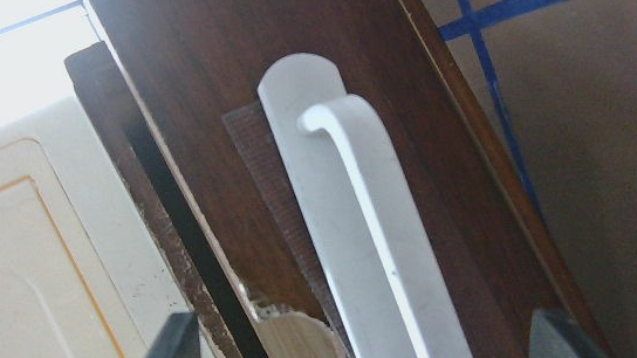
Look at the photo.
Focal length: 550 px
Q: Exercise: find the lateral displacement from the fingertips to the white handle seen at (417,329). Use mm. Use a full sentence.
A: The left-right offset of the white handle with respect to the end effector is 14 millimetres right.
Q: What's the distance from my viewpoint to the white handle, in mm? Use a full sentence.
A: The white handle sits 151 millimetres from the camera.
